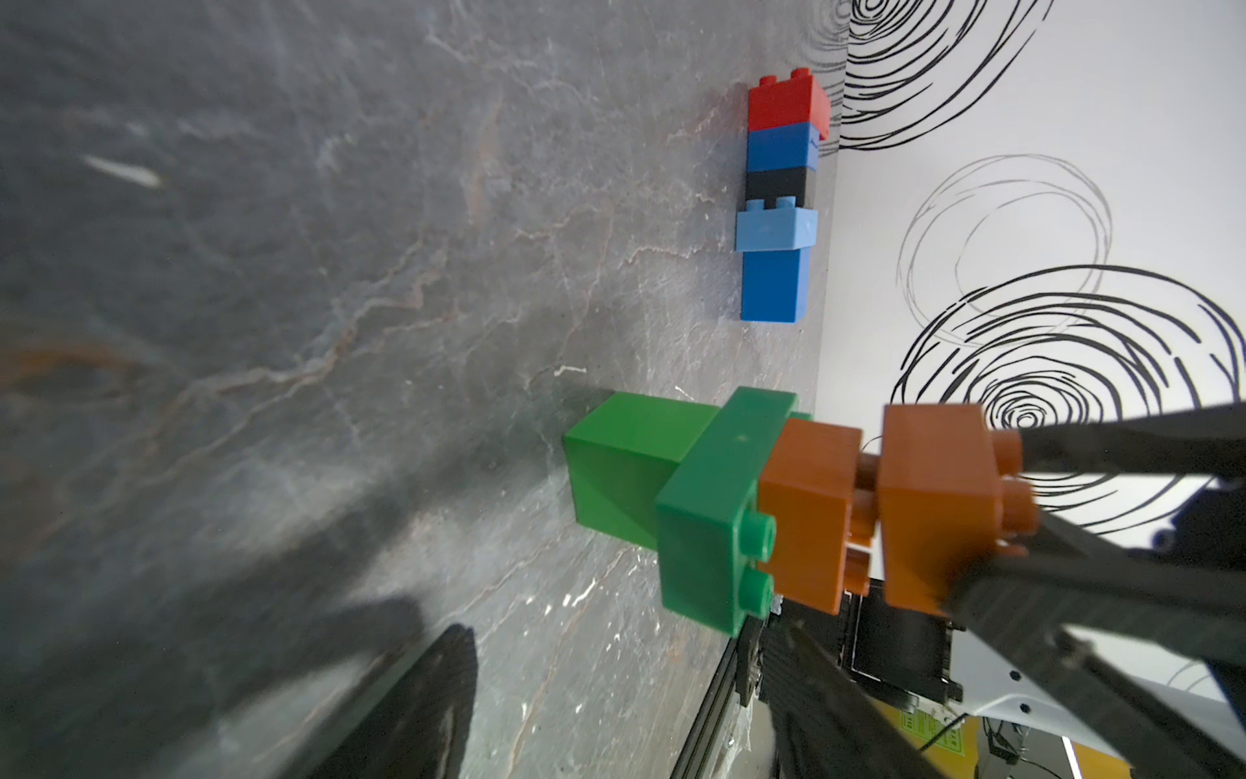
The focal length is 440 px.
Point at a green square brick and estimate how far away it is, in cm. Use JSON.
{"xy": [629, 445], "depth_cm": 12.2}
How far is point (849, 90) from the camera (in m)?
0.539
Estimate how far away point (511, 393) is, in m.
0.110
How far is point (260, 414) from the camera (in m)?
0.066
